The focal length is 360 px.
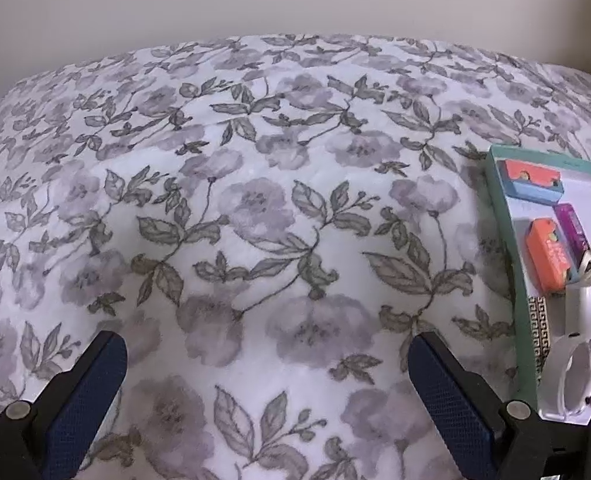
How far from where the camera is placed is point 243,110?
0.404m

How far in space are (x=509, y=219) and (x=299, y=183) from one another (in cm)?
19.4

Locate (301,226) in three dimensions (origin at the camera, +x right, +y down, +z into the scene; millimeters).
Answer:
(6, -12, 308)

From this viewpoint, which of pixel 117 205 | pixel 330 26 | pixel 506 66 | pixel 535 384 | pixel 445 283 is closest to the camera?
pixel 535 384

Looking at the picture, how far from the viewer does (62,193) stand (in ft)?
1.158

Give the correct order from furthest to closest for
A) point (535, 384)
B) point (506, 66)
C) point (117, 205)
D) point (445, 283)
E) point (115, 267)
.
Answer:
point (506, 66) → point (117, 205) → point (115, 267) → point (445, 283) → point (535, 384)

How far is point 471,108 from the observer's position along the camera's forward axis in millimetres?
391

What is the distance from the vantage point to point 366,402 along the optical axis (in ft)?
0.727

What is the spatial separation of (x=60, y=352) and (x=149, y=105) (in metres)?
0.345

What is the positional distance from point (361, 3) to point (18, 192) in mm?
589

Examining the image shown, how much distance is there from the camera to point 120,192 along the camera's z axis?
0.348 m

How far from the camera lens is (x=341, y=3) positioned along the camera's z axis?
491 millimetres

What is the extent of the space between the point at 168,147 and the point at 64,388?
0.342m

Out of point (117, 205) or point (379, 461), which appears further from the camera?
point (117, 205)

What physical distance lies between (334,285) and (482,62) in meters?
0.445

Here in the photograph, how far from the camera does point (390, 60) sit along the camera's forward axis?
0.459 metres

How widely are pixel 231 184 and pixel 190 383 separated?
19.1 centimetres

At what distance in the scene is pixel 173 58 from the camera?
0.525 metres

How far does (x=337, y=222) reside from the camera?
30.8 centimetres

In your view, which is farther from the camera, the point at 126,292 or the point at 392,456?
the point at 126,292

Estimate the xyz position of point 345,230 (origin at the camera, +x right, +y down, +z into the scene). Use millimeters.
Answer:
(43, -8, 302)

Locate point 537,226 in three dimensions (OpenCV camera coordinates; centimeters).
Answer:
(21.0, -1.1, 26.0)

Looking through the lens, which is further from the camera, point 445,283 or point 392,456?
point 445,283
